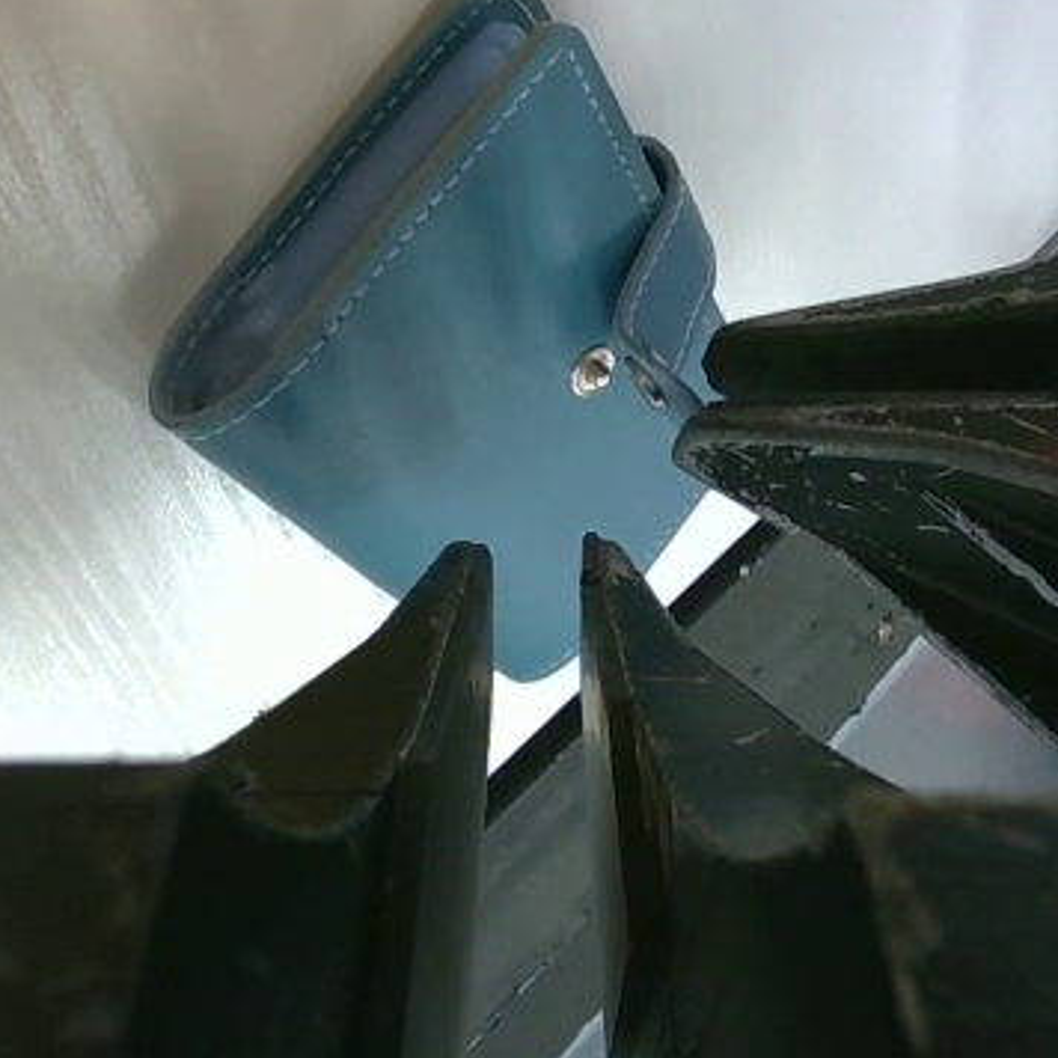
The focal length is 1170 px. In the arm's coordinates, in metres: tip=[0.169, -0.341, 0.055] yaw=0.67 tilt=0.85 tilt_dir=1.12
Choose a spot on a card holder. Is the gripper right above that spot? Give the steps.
Card holder: pixel (447, 346)
Spot straight below the gripper: (392, 484)
Gap right in the image ≈ 0.011 m
Gap up in the image ≈ 0.018 m
Image right, in the arm's axes = (cos(yaw), sin(yaw)) = (cos(0.67), sin(0.67)) = (0.784, 0.621)
Image up, in the arm's axes = (-sin(yaw), cos(yaw)) = (-0.621, 0.784)
Move = gap right × image right + gap up × image up = 0.011 × (0.784, 0.621) + 0.018 × (-0.621, 0.784) = (-0.003, 0.021) m
Goal = tip + move = (0.169, -0.341) + (-0.003, 0.021) = (0.166, -0.320) m
Length of the move = √((-0.003)² + 0.021²) = 0.021 m
Lined up (within 0.02 m)? 0.021 ≥ 0.02, so no
